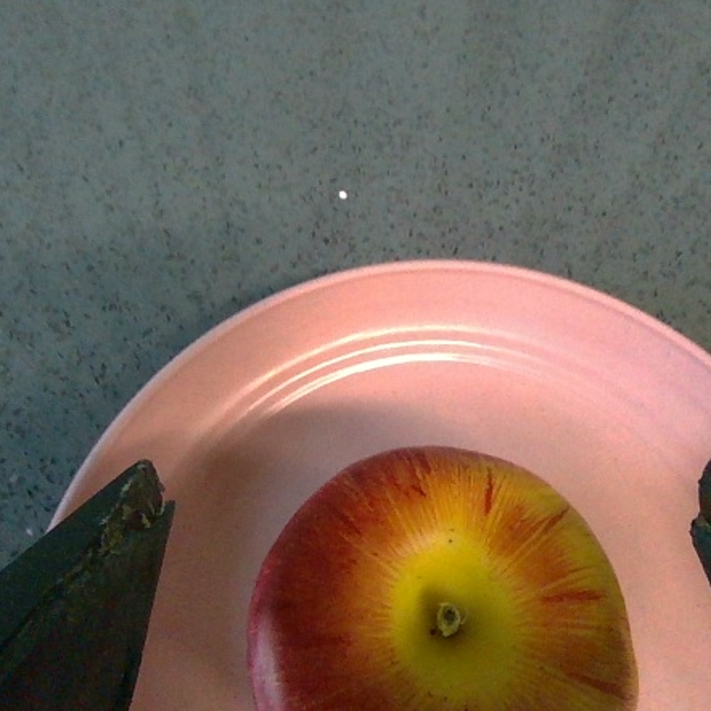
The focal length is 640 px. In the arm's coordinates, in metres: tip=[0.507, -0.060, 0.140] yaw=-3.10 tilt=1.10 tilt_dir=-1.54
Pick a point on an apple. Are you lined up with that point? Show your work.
Apple: pixel (435, 581)
Spot straight below the gripper: (406, 503)
Gap right in the picture ≈ 0.004 m
Gap up in the picture ≈ -0.013 m
Picture right, in the arm's axes = (cos(yaw), sin(yaw)) = (cos(-3.10), sin(-3.10)) = (-0.999, -0.042)
Picture up, in the arm's axes = (-sin(yaw), cos(yaw)) = (0.042, -0.999)
Move = gap right × picture right + gap up × picture up = 0.004 × (-0.999, -0.042) + (-0.013) × (0.042, -0.999) = (-0.005, 0.013) m
Goal = tip + move = (0.507, -0.060) + (-0.005, 0.013) = (0.502, -0.047) m
Distance to move = √((-0.005)² + 0.013²) = 0.014 m
Lined up (within 0.02 m)? 0.014 < 0.02, so yes
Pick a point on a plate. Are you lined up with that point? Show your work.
Plate: pixel (525, 365)
Spot straight below the gripper: (406, 503)
Gap right in the picture ≈ 0.043 m
Gap up in the picture ≈ 0.061 m
Picture right, in the arm's axes = (cos(yaw), sin(yaw)) = (cos(-3.10), sin(-3.10)) = (-0.999, -0.042)
Picture up, in the arm's axes = (-sin(yaw), cos(yaw)) = (0.042, -0.999)
Move = gap right × picture right + gap up × picture up = 0.043 × (-0.999, -0.042) + 0.061 × (0.042, -0.999) = (-0.040, -0.063) m
Goal = tip + move = (0.507, -0.060) + (-0.040, -0.063) = (0.467, -0.123) m
Distance to move = √((-0.040)² + (-0.063)²) = 0.075 m
Lined up (within 0.02 m)? 0.075 ≥ 0.02, so no
